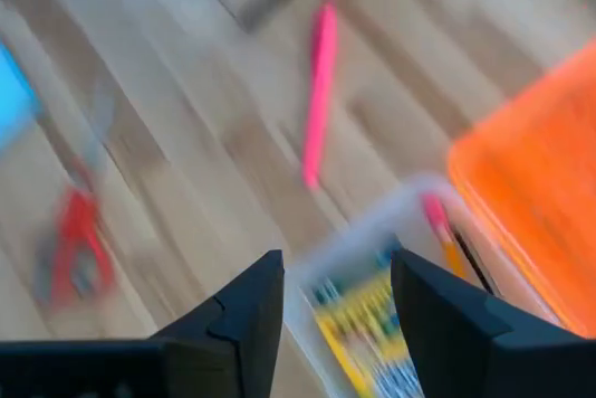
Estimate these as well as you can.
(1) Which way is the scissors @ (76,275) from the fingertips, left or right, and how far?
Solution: Maybe 21.2 centimeters left.
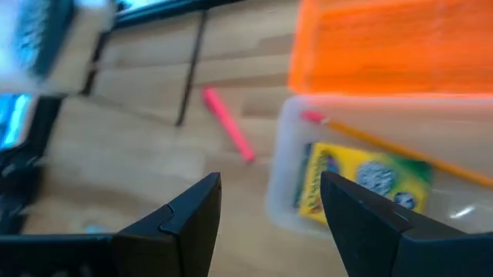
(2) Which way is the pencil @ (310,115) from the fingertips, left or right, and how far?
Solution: Maybe 5.7 centimeters right.
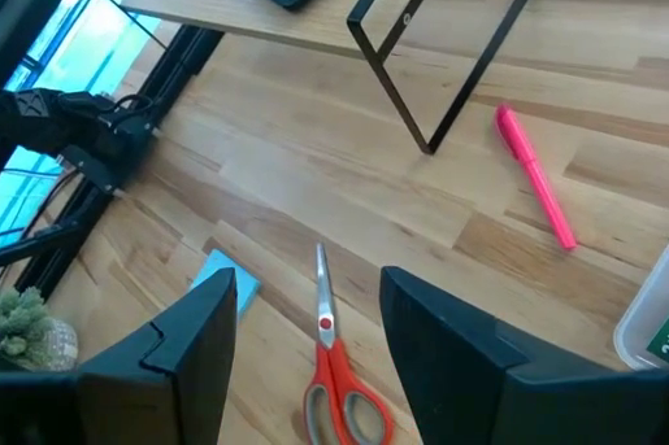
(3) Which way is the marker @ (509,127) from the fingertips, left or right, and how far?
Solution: Maybe 18.9 centimeters right.
